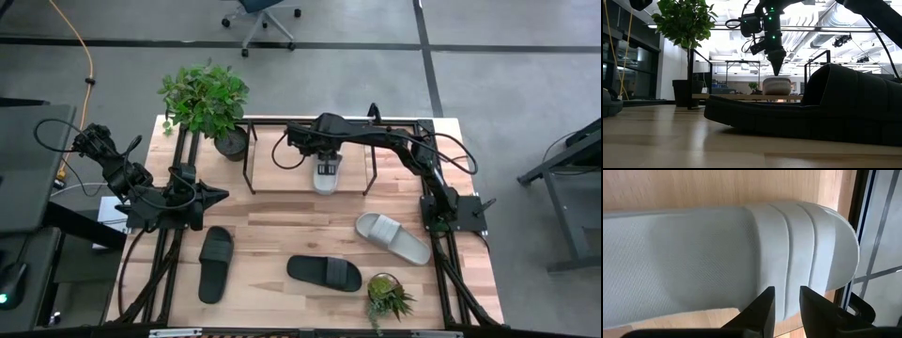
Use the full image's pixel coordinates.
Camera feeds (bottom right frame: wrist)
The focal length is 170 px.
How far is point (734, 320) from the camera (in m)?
0.064
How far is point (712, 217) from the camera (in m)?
0.119
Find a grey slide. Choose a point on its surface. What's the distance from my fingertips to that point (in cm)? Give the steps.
Where the fingertips would meet: pixel (789, 293), depth ≈ 10.9 cm
Grey slide: pixel (707, 259), depth ≈ 12.7 cm
Forward = object depth − fingertip depth = 12.7 − 10.9 = 1.8 cm
Right of the fingertips ≈ -6.0 cm
Down from the fingertips ≈ -2.2 cm
Total distance = √(forward² + right² + down²) = √(1.8² + (-6.0)² + (-2.2)²) = 6.6 cm
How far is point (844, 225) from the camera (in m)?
0.174
